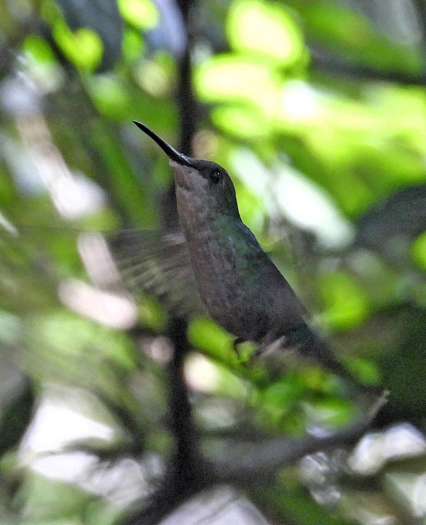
What's the hummingbird seen at (232,263)'s width? No need to be exact. 23 mm
The hummingbird seen at (232,263) — how long is it? No need to be exact. 96 mm
Judging by the image, how wide do you think the thin dark branch seen at (279,452) is? No need to be exact. 10 mm
Is the thin dark branch seen at (279,452) or is the hummingbird seen at (232,263) the farther one from the camera? the thin dark branch
Next, the distance between the thin dark branch seen at (279,452) and the hummingbird seen at (232,263). No need to be exact. 91 mm
